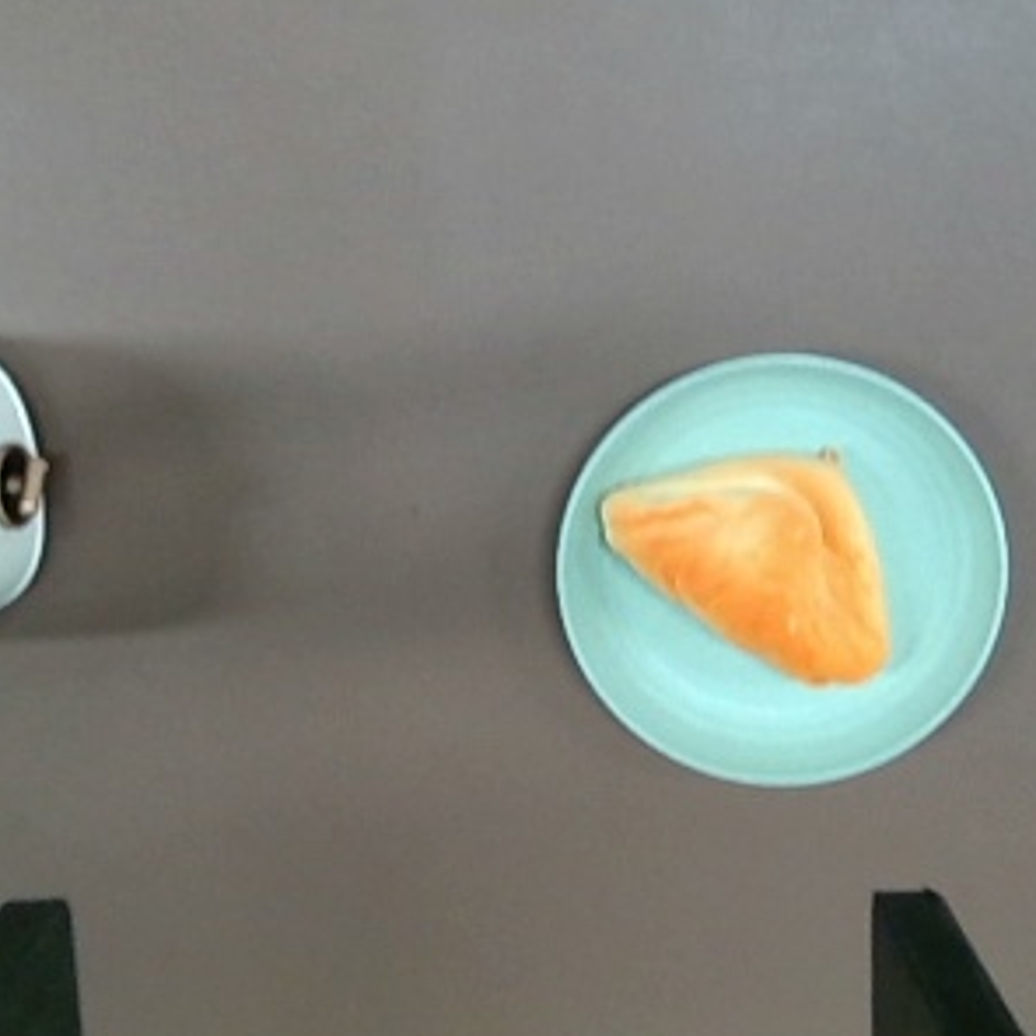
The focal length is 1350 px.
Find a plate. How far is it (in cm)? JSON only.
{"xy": [701, 698], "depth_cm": 62.3}
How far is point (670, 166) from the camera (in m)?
0.592
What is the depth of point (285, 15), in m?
0.593
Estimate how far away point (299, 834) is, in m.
0.667
